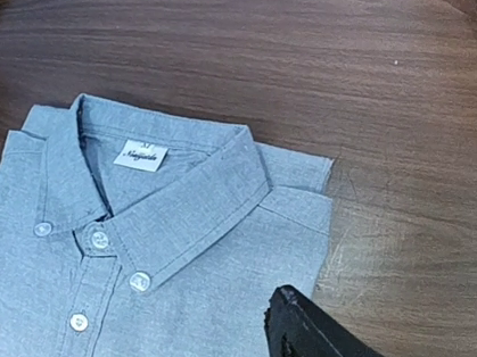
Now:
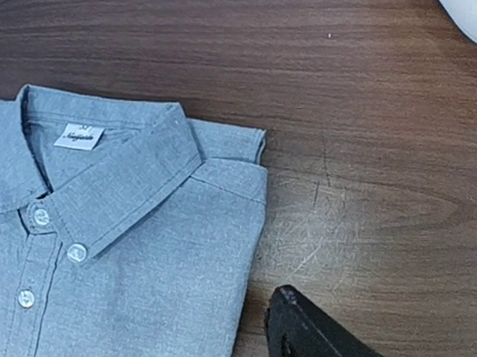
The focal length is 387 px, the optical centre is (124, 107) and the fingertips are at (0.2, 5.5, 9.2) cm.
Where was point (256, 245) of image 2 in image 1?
[317, 276]
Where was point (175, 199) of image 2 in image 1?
[242, 228]
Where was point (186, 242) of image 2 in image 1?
[249, 272]
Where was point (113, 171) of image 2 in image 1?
[181, 197]
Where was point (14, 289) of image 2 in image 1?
[65, 311]
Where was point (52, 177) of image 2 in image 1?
[112, 198]
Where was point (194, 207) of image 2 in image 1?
[259, 236]
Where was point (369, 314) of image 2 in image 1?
[417, 347]
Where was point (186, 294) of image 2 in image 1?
[246, 324]
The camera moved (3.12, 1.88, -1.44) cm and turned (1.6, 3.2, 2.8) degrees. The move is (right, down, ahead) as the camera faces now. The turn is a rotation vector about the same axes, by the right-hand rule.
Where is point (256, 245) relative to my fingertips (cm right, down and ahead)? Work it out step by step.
In image 1: (317, 276)
Lens distortion: too large to triangulate
Depth by eye ≈ 21.8 cm
Right of the camera ≈ 8.2 cm
Down from the camera ≈ 8.4 cm
Offset = (right, down, depth) − fingertips = (8.2, 8.4, 21.8) − (0.2, 5.5, 9.2) = (8.0, 2.9, 12.6) cm
If I closed now, would that point be between the fingertips? no
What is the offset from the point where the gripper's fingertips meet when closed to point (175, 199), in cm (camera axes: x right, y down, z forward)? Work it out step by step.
In image 1: (242, 228)
Lens distortion: too large to triangulate
Depth by eye ≈ 23.8 cm
Right of the camera ≈ 3.3 cm
Down from the camera ≈ 5.8 cm
Offset = (right, down, depth) − fingertips = (3.3, 5.8, 23.8) − (0.2, 5.5, 9.2) = (3.1, 0.3, 14.6) cm
If I closed now, would that point be between the fingertips? no
